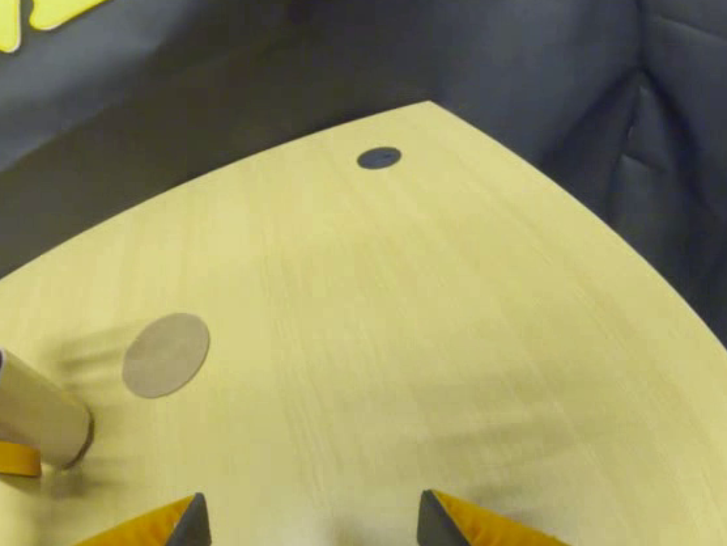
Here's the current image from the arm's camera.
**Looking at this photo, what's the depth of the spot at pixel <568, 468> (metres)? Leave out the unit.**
0.222

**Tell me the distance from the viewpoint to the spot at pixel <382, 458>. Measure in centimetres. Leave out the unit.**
25.2

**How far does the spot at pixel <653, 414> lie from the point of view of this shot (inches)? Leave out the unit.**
9.1

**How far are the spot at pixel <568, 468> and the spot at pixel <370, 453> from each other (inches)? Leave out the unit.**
5.3

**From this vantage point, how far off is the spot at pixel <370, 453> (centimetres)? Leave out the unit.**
25.7

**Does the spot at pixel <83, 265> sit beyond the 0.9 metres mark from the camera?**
Nope

